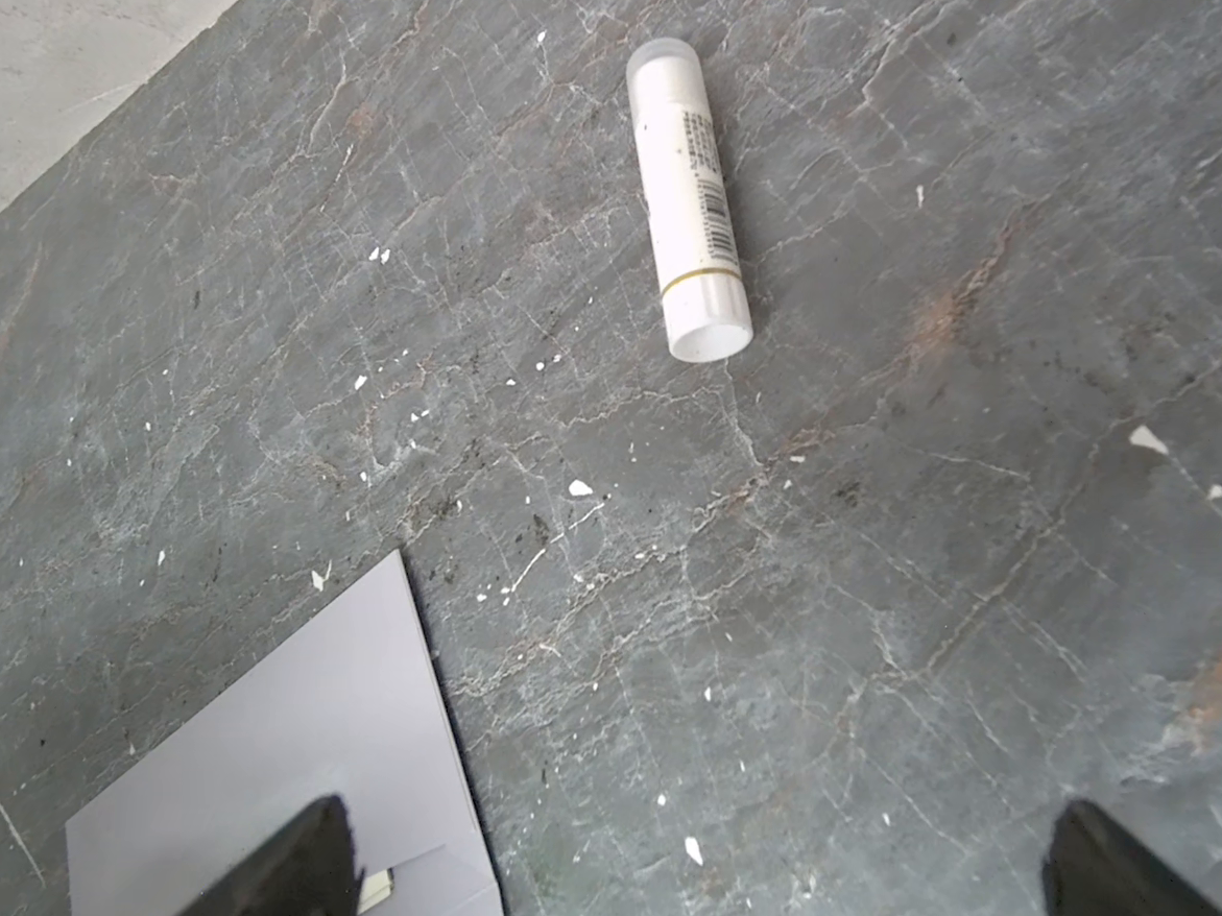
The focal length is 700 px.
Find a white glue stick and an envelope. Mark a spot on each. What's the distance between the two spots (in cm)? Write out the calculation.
White glue stick: pixel (703, 300), depth ≈ 19.8 cm
Envelope: pixel (328, 722), depth ≈ 25.6 cm
Difference in the image plane ≈ 19.1 cm
Depth difference = 25.6 - 19.8 = 5.8 cm
Distance = √(difference in the image plane² + depth difference²) = √(19.1² + 5.8²) = 20.0 cm
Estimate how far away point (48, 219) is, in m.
0.456
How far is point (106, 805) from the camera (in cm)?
30.1
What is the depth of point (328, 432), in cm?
29.2
